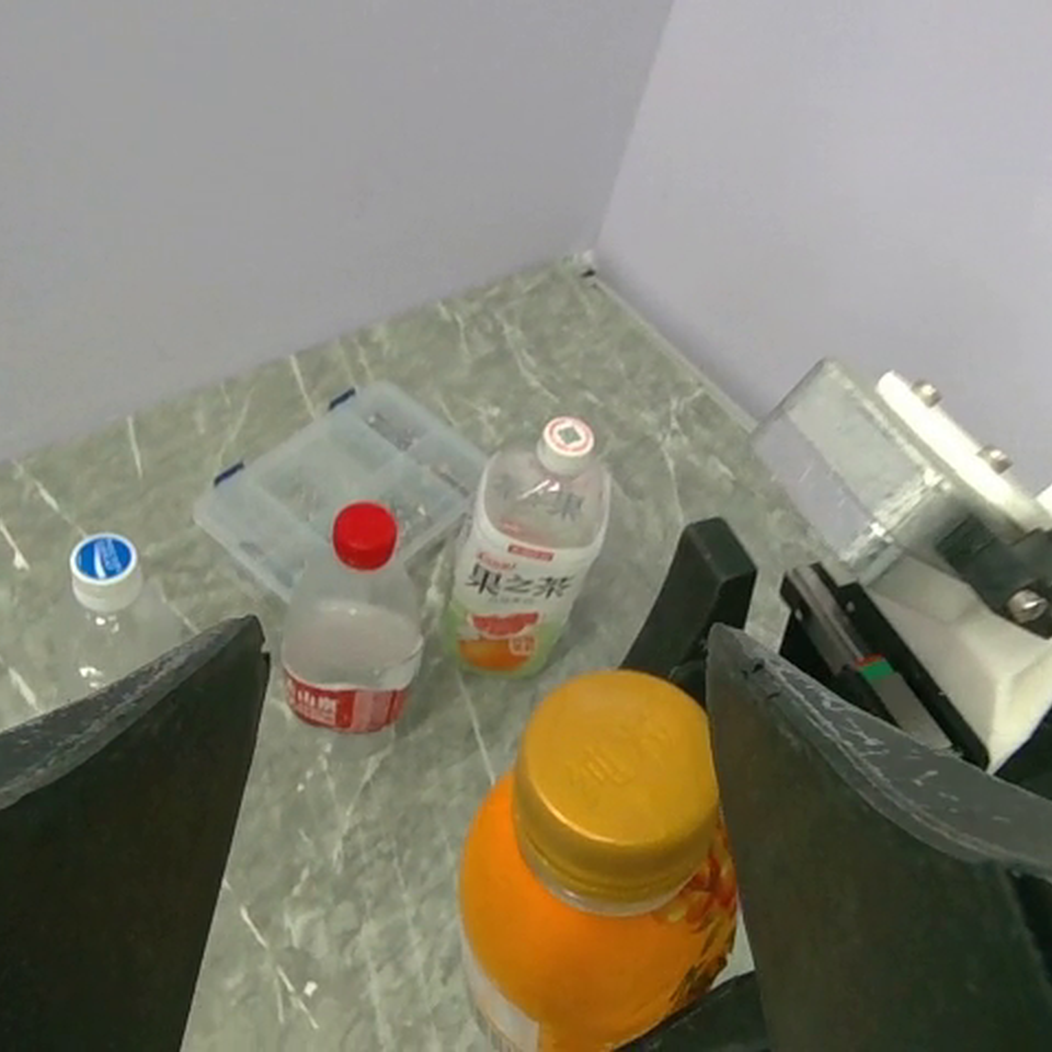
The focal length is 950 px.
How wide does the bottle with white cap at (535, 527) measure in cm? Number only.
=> 7.8
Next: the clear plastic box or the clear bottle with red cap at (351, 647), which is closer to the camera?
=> clear bottle with red cap
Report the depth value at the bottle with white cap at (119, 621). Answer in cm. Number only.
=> 46.7
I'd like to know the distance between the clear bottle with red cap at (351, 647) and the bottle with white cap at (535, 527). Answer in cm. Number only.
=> 12.6
